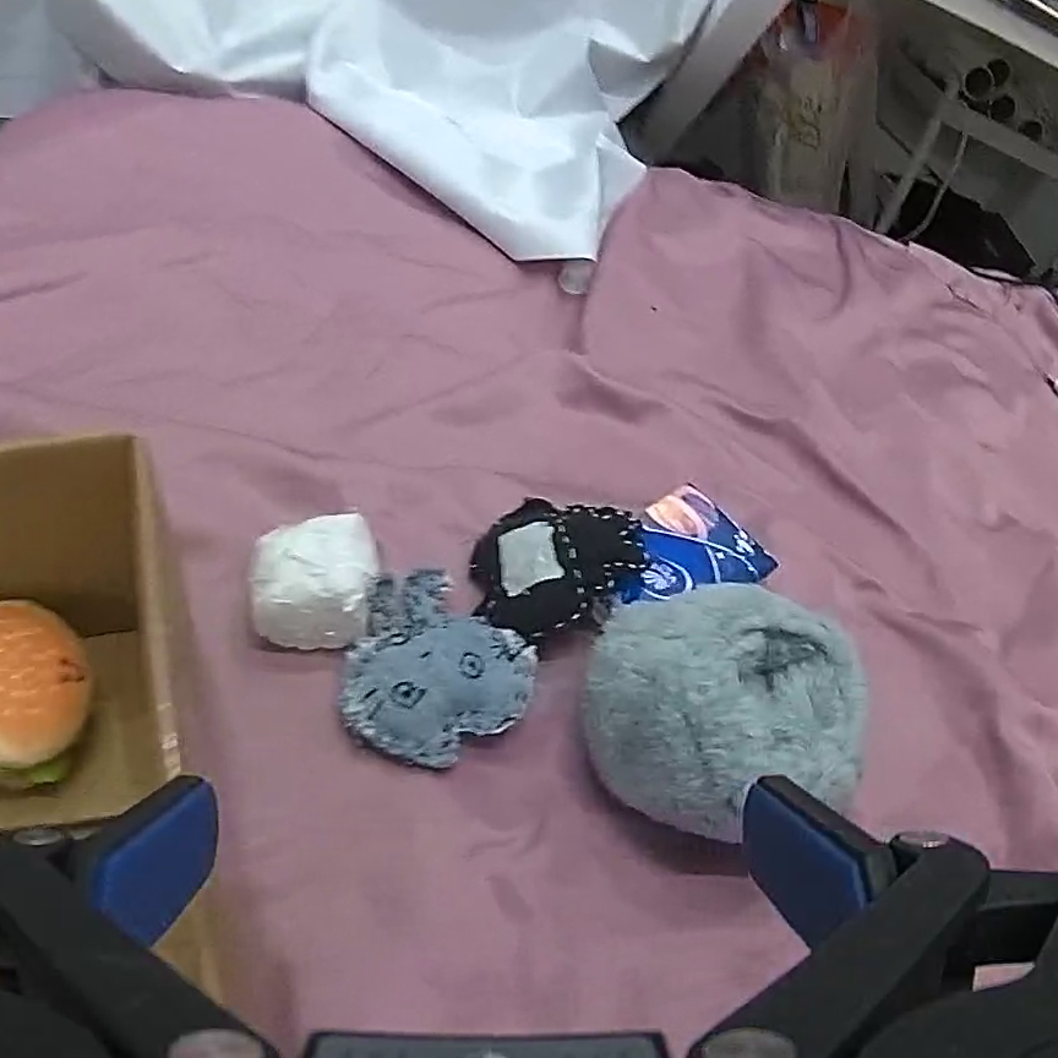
- Suppose the black pouch at <556, 562> is dragged straight away from the fluffy grey ball at <727, 715>. Which way does it move in the camera's view, left or right?
- left
- To line the white soft roll at <311, 581> up horizontally with the fluffy grey ball at <727, 715> in the image, which way should it not slide, right or left?
- left
- If the arm picks up objects in order from the left of the image to the right, which does it grab first, the burger plush at <11, 679> or the small blue-grey plush at <427, 691>?
- the burger plush
- Turning the picture a quarter turn counterclockwise, is the white soft roll at <311, 581> then below or above the burger plush at <11, 679>?
- above
